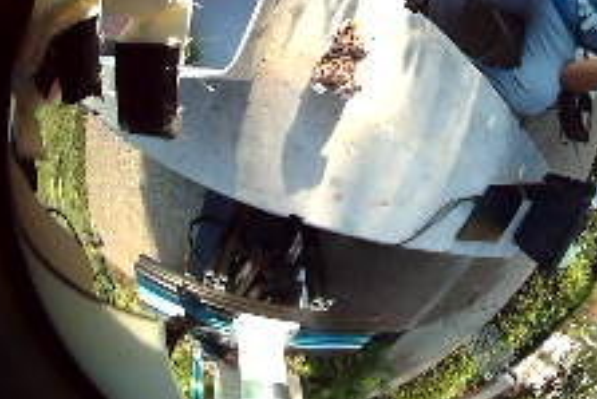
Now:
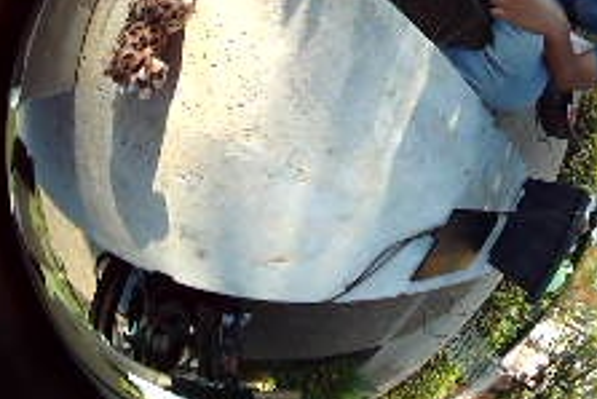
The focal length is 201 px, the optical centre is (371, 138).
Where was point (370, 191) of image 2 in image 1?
[443, 161]
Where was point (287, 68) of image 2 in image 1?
[407, 86]
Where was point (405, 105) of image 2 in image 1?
[465, 111]
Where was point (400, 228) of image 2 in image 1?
[455, 190]
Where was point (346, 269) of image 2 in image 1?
[420, 216]
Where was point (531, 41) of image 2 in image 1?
[547, 64]
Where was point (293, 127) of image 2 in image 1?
[409, 120]
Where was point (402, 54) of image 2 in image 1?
[463, 80]
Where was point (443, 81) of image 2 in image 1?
[485, 96]
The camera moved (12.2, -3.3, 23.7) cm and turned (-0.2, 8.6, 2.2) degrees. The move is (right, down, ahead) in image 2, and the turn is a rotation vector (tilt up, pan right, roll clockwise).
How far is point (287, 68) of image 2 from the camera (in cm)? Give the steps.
Match in image 1: (407, 86)
Lens distortion: too large to triangulate
Depth ≈ 24.0 cm
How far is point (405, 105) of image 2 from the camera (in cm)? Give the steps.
Match in image 1: (465, 111)
Lens distortion: too large to triangulate
Depth ≈ 34.0 cm
